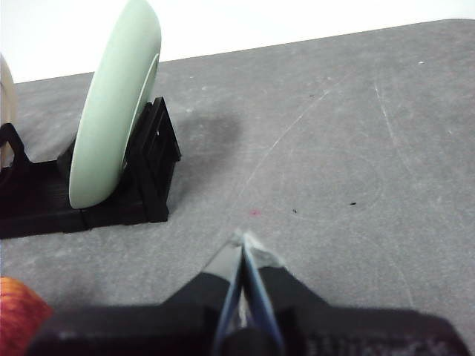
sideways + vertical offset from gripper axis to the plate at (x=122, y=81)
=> left by 8.3cm, up by 5.0cm
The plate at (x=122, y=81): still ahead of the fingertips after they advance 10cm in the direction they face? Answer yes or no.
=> yes
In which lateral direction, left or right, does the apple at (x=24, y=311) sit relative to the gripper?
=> left
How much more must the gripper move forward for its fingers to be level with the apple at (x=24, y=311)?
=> 3.3cm
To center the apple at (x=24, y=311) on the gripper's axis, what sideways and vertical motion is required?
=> left by 12.3cm, down by 6.6cm
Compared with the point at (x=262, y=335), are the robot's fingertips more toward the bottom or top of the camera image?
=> top
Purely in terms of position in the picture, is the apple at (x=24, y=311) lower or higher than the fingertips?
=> lower
